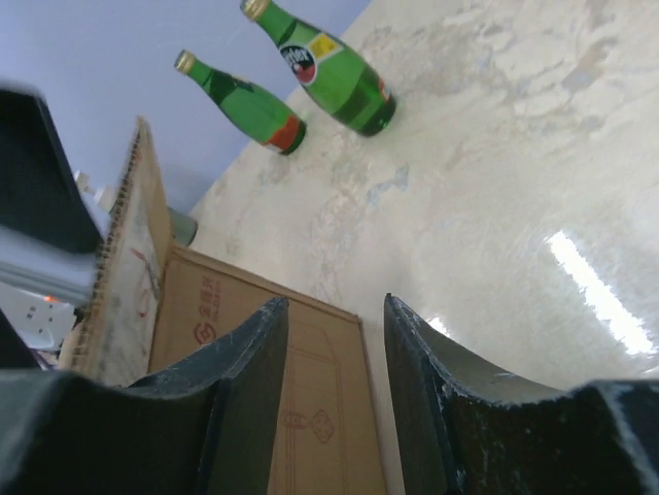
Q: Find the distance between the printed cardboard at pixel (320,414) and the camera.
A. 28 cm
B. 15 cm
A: A
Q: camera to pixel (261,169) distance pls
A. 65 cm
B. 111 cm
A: A
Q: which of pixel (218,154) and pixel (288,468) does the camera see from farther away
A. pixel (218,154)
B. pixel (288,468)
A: A
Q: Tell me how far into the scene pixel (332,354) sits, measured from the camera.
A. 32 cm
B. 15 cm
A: A
